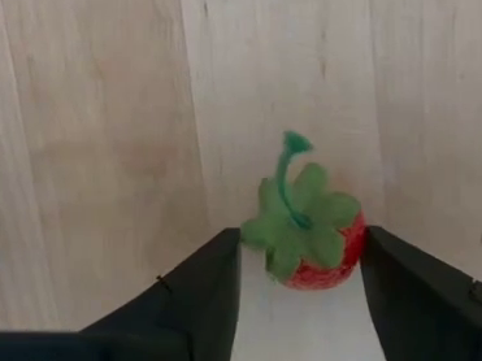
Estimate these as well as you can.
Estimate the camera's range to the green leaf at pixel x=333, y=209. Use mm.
105

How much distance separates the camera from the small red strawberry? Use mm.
105

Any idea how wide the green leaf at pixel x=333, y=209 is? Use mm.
12

